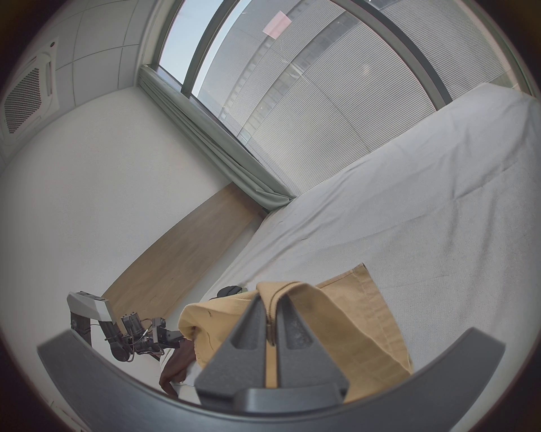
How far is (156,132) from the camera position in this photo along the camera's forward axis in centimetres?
111.1

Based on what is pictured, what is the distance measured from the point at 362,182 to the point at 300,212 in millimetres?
375

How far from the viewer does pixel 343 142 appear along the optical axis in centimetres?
87.7

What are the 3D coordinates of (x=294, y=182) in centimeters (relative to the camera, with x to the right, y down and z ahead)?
(22.2, -29.8, 125.3)

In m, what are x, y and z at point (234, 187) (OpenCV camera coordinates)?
(-0.334, -0.276, 1.347)

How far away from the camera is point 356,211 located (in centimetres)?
42.7

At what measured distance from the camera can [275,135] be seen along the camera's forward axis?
1086mm

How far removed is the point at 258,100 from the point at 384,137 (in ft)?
3.13

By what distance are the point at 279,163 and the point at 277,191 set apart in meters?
0.24

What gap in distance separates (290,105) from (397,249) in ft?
3.62

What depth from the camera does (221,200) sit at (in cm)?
122.6

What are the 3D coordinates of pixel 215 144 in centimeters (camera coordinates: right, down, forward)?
(-47.6, -63.7, 116.9)

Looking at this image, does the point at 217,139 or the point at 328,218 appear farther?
the point at 217,139

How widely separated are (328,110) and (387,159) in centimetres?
55.6

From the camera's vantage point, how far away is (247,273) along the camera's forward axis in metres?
0.66

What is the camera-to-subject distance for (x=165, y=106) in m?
1.10

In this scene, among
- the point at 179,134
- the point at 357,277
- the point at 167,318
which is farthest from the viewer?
the point at 179,134

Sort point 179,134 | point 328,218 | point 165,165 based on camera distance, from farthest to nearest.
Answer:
1. point 179,134
2. point 165,165
3. point 328,218

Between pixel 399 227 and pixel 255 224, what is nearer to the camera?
pixel 399 227

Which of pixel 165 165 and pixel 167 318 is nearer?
pixel 167 318

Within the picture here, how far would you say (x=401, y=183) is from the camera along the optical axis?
33.5 cm

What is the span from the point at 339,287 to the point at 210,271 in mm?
928

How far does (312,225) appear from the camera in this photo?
0.59 metres
